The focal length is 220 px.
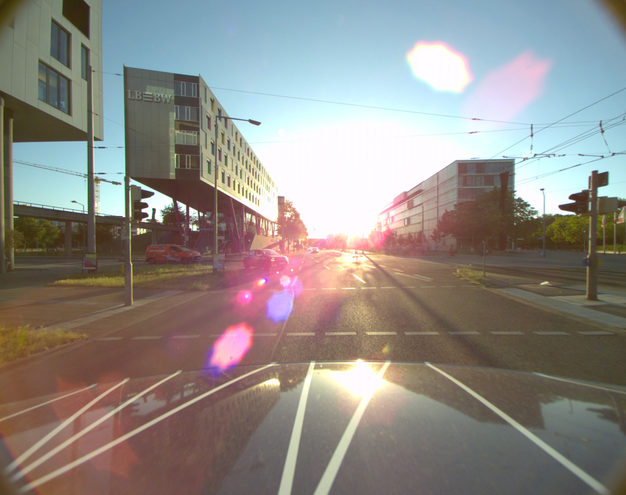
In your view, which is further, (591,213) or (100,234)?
(100,234)

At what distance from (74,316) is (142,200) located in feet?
10.7

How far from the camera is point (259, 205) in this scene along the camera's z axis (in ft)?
221

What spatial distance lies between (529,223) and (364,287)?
215 ft

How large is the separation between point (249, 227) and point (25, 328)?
63.6 m

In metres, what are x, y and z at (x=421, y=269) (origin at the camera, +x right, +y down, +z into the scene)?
(6.86, 1.37, 14.13)

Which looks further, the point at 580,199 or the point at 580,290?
the point at 580,290

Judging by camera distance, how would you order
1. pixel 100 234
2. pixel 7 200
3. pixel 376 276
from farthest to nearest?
pixel 100 234 → pixel 7 200 → pixel 376 276

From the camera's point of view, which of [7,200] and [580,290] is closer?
[580,290]

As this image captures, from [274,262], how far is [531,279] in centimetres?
1299

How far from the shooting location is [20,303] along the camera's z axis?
20.6 feet

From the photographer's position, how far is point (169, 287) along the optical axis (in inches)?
347

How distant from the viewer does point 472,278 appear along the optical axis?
9220 millimetres

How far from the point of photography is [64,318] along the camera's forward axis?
5.27 m

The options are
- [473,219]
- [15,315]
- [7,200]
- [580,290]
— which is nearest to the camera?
[15,315]

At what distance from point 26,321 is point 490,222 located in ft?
182

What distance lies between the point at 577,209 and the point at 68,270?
2610 cm

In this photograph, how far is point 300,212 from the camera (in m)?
57.1

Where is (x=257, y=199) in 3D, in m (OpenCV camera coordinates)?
(-16.37, -13.73, 64.75)

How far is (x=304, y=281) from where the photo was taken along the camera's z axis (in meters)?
10.7

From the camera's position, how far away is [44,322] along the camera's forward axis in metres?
4.98

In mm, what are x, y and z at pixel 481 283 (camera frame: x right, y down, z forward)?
(6343, 1350, 8391)

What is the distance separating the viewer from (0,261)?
1306 cm
